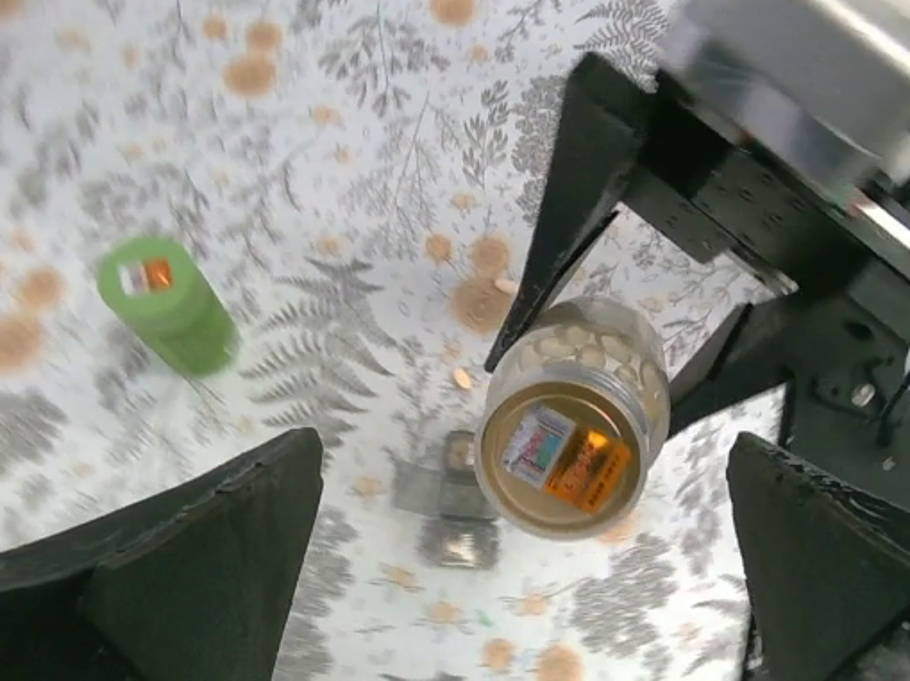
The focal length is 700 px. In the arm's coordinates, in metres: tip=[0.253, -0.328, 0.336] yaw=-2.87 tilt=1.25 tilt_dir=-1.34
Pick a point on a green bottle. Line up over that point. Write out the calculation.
Green bottle: at (151, 281)
Going straight down, the gripper lands at: (512, 460)
Error right in the picture ≈ -0.172 m
Error up in the picture ≈ 0.137 m
Picture right, in the arm's axes = (cos(yaw), sin(yaw)) = (cos(-2.87), sin(-2.87)) = (-0.963, -0.268)
Picture up, in the arm's axes = (-sin(yaw), cos(yaw)) = (0.268, -0.963)
Move = error right × picture right + error up × picture up = -0.172 × (-0.963, -0.268) + 0.137 × (0.268, -0.963) = (0.202, -0.086) m
Target = tip + move = (0.253, -0.328) + (0.202, -0.086) = (0.455, -0.414) m
Length of the move = √(0.202² + (-0.086)²) = 0.220 m
Lined up before the move (within 0.02 m)? 0.220 ≥ 0.02, so no
